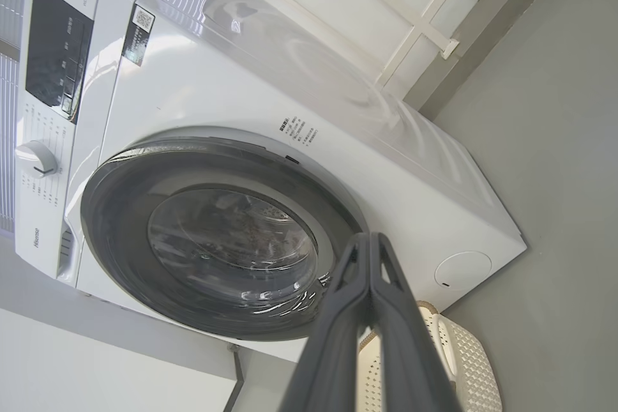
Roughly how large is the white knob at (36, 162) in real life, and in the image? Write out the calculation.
Real size: about 4.5 cm
Edges: (28, 142), (42, 177)
Size in pixels = sqrt((42 - 28)^2 + (177 - 142)^2) = 38 px
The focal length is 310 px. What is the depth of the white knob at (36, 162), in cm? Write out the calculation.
Distance from the camera = focal length * real size / size in pixels = 310 * 4.5 / 38 = 36.7 cm
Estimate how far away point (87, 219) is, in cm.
40.6
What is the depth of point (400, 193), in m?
0.448
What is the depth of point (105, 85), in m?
0.353
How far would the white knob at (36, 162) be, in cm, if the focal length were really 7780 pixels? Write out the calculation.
Distance from the camera = focal length * real size / size in pixels = 7780 * 4.5 / 38 = 921.3 cm
